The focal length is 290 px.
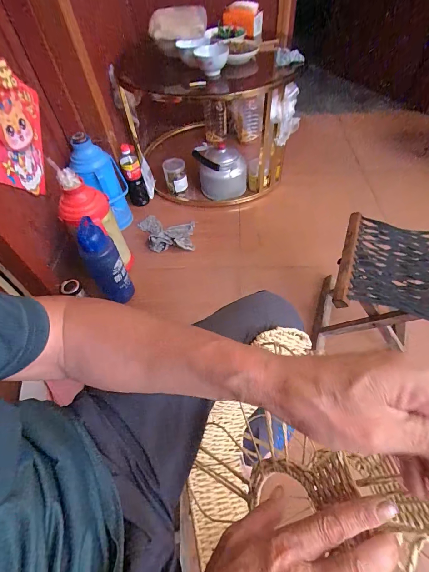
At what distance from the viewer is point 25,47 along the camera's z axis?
2.814 feet

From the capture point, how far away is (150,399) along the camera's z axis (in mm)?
408

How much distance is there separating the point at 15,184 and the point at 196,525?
92.8cm

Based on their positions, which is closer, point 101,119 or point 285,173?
point 101,119

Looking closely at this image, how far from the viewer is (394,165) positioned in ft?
4.50

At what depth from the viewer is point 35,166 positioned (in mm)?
903

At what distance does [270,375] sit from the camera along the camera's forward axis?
0.715ft

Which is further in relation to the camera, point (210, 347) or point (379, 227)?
point (379, 227)

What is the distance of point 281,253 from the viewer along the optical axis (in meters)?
1.12

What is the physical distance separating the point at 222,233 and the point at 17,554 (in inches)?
42.01

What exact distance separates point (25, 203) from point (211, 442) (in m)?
0.86

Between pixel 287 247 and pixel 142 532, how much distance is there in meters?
0.98

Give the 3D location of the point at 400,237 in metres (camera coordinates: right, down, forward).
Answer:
(0.466, -0.122, 0.736)

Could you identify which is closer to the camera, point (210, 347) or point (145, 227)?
point (210, 347)

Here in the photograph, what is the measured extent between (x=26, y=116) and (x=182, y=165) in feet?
1.79

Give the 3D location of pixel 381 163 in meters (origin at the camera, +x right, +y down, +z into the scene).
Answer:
(0.794, -0.584, 1.401)

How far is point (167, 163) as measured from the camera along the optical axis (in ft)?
4.04

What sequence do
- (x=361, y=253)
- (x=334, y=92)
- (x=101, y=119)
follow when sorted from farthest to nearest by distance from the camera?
(x=334, y=92) → (x=101, y=119) → (x=361, y=253)

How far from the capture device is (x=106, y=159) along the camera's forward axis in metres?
1.01

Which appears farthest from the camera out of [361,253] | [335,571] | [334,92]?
[334,92]

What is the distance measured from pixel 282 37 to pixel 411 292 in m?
1.10

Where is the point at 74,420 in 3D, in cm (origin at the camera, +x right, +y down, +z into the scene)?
(-18.4, 17.6, 38.6)

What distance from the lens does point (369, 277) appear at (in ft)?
2.24
